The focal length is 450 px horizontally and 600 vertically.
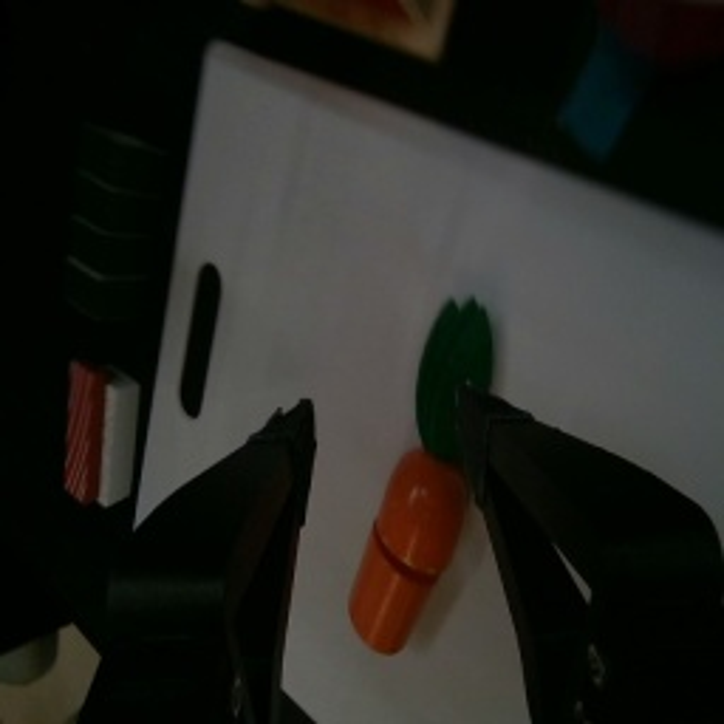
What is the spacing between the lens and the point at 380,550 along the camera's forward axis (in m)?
0.195

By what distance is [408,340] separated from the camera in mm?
206

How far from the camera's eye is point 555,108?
170 millimetres

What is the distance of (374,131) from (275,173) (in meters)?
0.058

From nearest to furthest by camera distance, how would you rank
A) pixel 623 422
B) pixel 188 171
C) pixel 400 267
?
pixel 623 422
pixel 400 267
pixel 188 171

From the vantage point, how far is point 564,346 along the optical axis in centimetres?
17.7

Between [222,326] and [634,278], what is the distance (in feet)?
0.675

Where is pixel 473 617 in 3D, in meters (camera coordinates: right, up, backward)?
(0.051, -0.090, -0.206)

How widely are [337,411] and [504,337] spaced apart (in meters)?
0.087

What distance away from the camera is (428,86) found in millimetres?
191

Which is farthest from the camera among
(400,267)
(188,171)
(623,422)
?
(188,171)

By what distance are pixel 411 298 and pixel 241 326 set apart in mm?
102

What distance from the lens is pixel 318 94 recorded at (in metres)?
0.215

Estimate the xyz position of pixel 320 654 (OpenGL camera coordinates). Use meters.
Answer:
(-0.024, -0.124, -0.249)

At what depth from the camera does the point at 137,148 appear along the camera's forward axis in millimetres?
247

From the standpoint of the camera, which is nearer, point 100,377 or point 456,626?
point 456,626

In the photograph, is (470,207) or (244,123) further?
(244,123)

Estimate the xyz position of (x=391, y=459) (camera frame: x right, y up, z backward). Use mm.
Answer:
(13, -36, -216)

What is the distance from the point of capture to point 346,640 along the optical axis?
240mm

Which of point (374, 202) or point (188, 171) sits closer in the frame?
point (374, 202)

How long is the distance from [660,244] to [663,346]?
2.8 cm

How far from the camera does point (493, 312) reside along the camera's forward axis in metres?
0.188

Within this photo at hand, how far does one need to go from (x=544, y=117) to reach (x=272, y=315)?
147 millimetres
